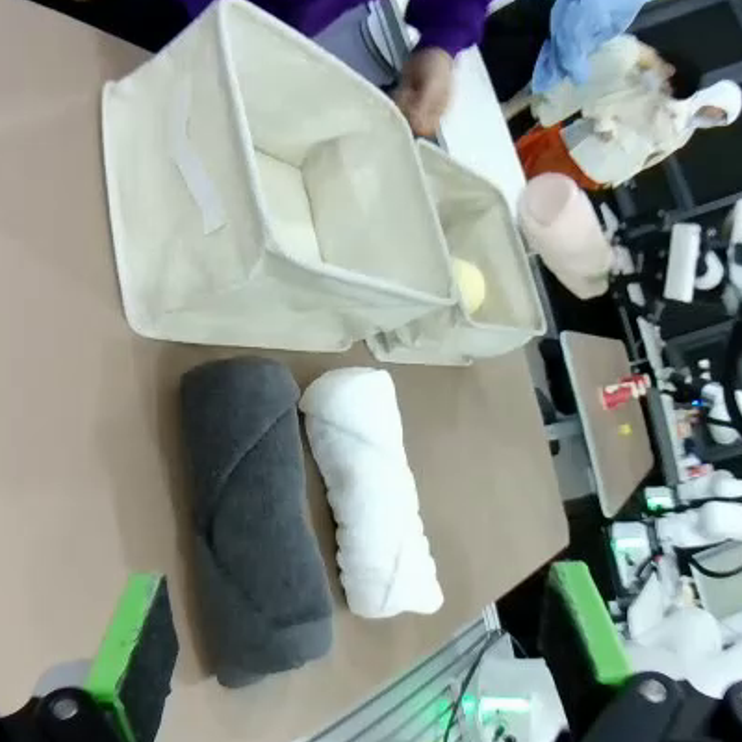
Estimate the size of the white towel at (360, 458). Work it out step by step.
Real span ≈ 20.4 cm
Opposite edges: (340, 369), (397, 613)
Apparent span = √((397 − 340)² + (613 − 369)²) = 251 px
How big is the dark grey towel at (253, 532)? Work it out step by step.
Real span ≈ 20.5 cm
Opposite edges: (226, 359), (276, 671)
Apparent span = √((276 − 226)² + (671 − 359)²) = 316 px
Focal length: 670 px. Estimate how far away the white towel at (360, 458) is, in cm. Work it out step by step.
Depth = focal length × real span ÷ apparent span = 670 × 20.4 ÷ 251 = 54.5 cm
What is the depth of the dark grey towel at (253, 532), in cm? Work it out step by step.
Depth = focal length × real span ÷ apparent span = 670 × 20.5 ÷ 316 = 43.5 cm
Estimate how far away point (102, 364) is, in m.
0.421
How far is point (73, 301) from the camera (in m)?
0.412
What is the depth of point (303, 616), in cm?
40.9
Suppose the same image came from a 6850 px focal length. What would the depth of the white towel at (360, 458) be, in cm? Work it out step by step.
Depth = focal length × real span ÷ apparent span = 6850 × 20.4 ÷ 251 = 556.7 cm
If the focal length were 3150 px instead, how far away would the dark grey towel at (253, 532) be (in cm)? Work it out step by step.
Depth = focal length × real span ÷ apparent span = 3150 × 20.5 ÷ 316 = 204.4 cm
